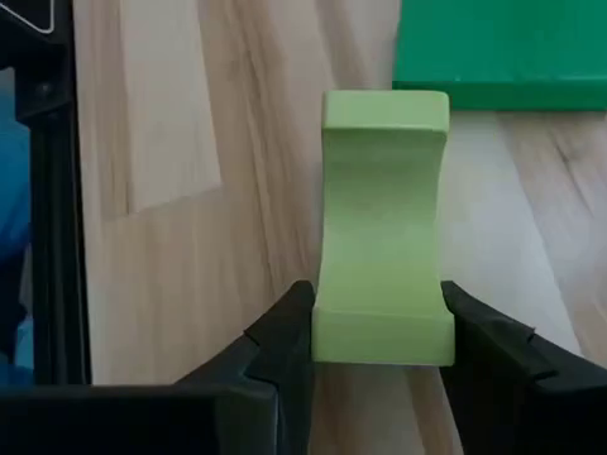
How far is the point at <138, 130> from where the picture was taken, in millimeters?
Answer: The camera is 139 millimeters from the point at <138, 130>.
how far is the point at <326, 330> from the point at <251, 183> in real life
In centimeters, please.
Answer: That's roughly 5.5 centimeters.
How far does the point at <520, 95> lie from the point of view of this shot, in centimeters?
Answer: The depth is 9.9 centimeters.
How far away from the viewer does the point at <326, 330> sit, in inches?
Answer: It's 3.3 inches away.
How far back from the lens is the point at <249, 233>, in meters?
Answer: Roughly 0.120 meters from the viewpoint.
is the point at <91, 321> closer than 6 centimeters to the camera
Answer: no
